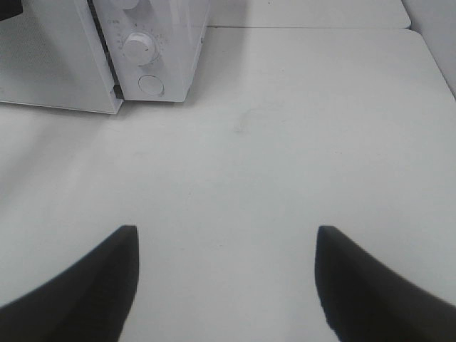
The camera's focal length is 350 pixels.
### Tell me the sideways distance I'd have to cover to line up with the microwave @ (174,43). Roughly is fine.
Left by 6 cm.

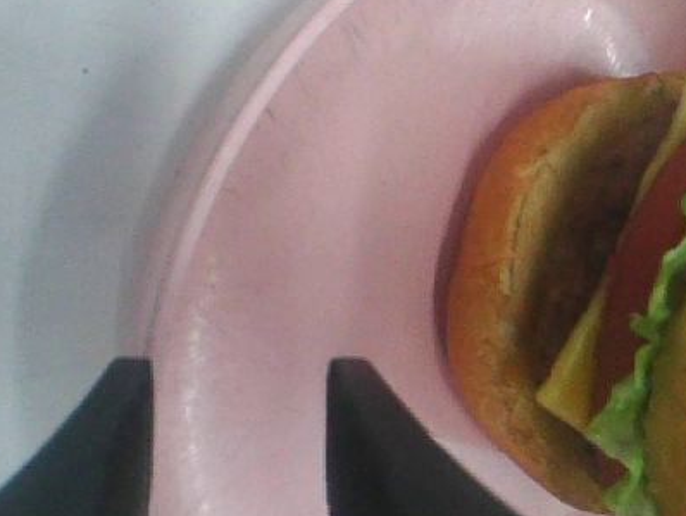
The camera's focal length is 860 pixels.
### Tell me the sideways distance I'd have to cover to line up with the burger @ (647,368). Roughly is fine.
Right by 7 cm.

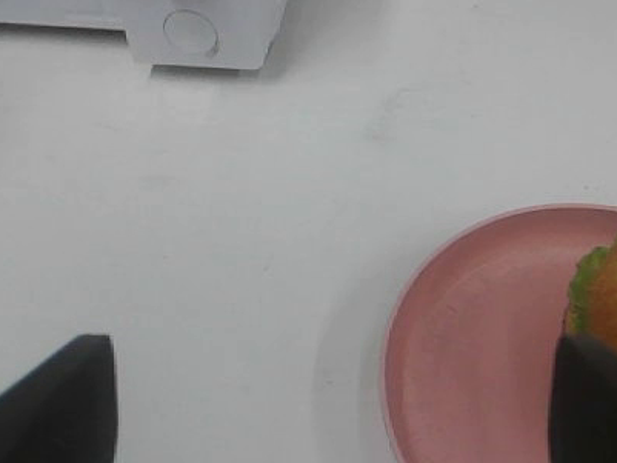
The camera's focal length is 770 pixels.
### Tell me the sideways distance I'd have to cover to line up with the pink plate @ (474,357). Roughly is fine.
Right by 7 cm.

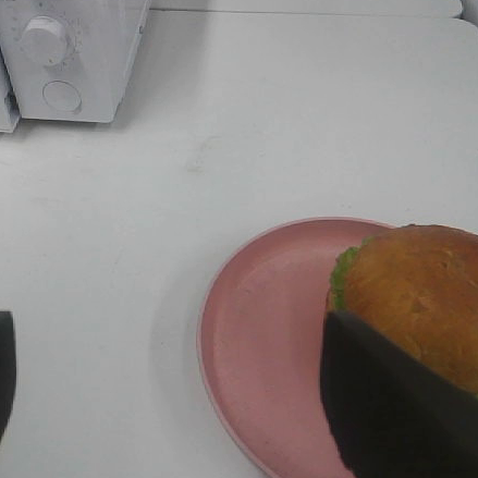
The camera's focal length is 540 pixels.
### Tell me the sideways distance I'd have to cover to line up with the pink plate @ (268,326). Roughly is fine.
Right by 7 cm.

